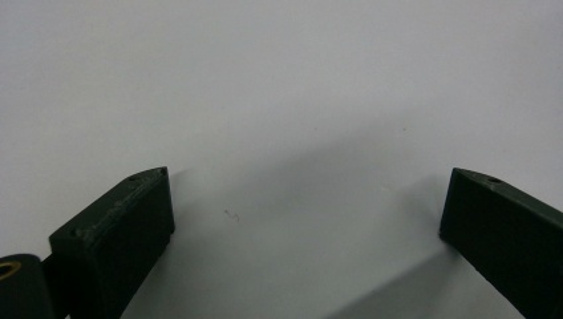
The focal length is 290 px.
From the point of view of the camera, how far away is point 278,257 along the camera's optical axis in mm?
98

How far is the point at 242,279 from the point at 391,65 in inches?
4.42

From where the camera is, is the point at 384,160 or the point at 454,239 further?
the point at 384,160

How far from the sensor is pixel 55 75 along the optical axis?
0.135 m

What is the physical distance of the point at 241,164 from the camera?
4.45 inches

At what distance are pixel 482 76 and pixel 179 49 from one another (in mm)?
143

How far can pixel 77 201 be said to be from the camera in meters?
0.093

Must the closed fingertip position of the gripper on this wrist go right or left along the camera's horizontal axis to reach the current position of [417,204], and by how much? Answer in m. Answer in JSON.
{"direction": "right", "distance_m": 0.040}

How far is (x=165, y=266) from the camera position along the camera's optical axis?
0.097 meters

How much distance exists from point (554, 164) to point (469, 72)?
51 millimetres

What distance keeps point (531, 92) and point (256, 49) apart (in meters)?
0.125

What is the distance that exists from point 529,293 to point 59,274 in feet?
0.327

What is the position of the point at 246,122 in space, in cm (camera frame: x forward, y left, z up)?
(12.1, 1.5, 1.5)

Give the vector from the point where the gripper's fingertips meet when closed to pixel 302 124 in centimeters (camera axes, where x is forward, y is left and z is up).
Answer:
(0.7, 0.1, 2.2)

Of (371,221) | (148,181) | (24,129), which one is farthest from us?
(24,129)

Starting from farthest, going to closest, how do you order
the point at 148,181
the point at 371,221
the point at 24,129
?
the point at 24,129 > the point at 371,221 > the point at 148,181

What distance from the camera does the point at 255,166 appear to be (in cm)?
11.3

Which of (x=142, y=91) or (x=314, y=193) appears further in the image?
(x=142, y=91)

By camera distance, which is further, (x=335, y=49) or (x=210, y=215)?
(x=335, y=49)

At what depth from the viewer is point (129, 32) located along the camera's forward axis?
0.147 meters

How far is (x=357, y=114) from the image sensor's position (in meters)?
0.122

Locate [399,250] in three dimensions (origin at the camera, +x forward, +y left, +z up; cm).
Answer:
(9.8, -4.0, -3.1)

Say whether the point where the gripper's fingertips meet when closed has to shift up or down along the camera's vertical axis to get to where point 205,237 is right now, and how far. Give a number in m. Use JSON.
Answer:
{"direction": "down", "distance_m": 0.020}

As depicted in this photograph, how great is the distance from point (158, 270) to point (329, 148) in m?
0.076

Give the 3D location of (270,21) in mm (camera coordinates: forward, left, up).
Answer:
(148, 6, 71)

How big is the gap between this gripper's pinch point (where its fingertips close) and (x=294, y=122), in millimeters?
24

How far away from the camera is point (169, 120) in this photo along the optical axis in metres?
0.123
